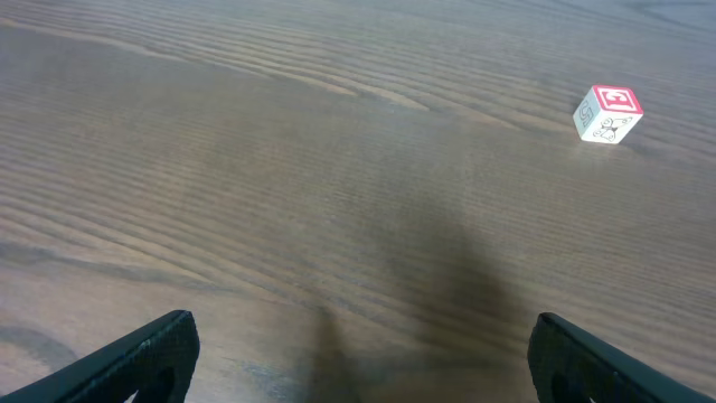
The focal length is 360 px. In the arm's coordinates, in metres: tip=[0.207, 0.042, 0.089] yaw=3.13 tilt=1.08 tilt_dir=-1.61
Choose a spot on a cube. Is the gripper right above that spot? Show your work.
Cube: at (608, 115)
Spot straight below the gripper: (349, 391)
Error right in the picture ≈ 0.183 m
Error up in the picture ≈ 0.174 m
Picture right, in the arm's axes = (cos(yaw), sin(yaw)) = (cos(3.13), sin(3.13)) = (-1.000, 0.012)
Picture up, in the arm's axes = (-sin(yaw), cos(yaw)) = (-0.012, -1.000)
Move = error right × picture right + error up × picture up = 0.183 × (-1.000, 0.012) + 0.174 × (-0.012, -1.000) = (-0.185, -0.172) m
Goal = tip + move = (0.207, 0.042) + (-0.185, -0.172) = (0.022, -0.130) m
Length of the move = √((-0.185)² + (-0.172)²) = 0.253 m
Lined up (within 0.02 m)? 0.253 ≥ 0.02, so no
